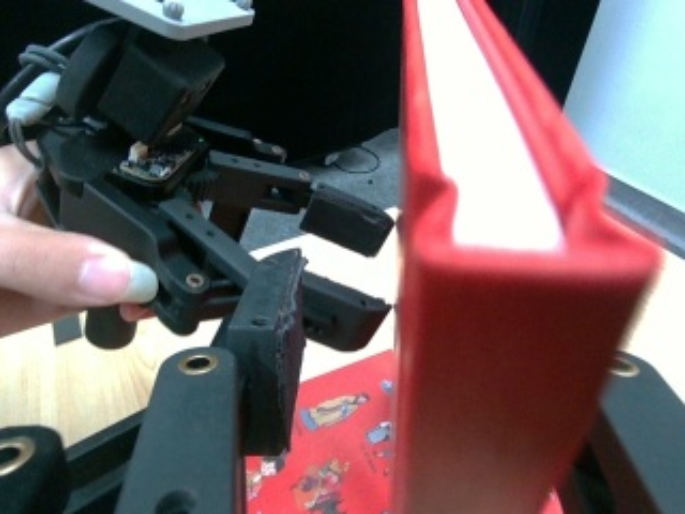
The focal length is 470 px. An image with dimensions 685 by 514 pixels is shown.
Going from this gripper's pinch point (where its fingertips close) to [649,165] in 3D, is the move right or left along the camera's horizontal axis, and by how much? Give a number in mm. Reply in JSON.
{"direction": "right", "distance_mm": 955}

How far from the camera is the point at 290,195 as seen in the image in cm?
21.6

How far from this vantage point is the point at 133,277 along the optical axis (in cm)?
14.6

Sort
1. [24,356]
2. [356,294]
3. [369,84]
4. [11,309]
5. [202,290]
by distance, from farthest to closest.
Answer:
[369,84] > [24,356] > [11,309] > [356,294] > [202,290]

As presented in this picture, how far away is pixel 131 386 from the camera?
335 mm

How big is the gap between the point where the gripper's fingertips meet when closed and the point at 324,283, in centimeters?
4.8

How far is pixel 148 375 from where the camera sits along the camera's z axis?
34.3 centimetres

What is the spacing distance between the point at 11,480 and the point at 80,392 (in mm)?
329

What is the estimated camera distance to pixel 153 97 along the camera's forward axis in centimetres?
15.6

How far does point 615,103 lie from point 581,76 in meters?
0.154

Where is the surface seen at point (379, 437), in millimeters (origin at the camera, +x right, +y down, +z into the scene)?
(22, 109, 279)

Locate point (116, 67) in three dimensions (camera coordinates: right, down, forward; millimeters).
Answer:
(-74, -62, 151)

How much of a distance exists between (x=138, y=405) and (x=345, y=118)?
1.398m

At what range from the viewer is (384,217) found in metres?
0.221

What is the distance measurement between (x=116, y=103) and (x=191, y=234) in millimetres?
52

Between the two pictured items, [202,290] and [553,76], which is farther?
[553,76]

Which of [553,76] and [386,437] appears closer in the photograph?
[386,437]

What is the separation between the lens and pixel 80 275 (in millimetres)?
142

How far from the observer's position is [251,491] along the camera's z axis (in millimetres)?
255

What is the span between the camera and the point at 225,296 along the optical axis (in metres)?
0.148

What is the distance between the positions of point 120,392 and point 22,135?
22.9cm

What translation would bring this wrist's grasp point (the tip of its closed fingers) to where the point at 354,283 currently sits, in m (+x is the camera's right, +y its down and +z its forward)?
(0.003, 0.018, 0.307)

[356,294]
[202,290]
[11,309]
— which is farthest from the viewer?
[11,309]

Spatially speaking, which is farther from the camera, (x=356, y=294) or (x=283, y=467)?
(x=283, y=467)

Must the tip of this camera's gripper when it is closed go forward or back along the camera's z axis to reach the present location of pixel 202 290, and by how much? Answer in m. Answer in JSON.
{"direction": "forward", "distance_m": 0.027}

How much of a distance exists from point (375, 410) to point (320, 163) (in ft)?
5.304

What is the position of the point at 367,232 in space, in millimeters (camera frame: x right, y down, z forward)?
(12, -12, 222)
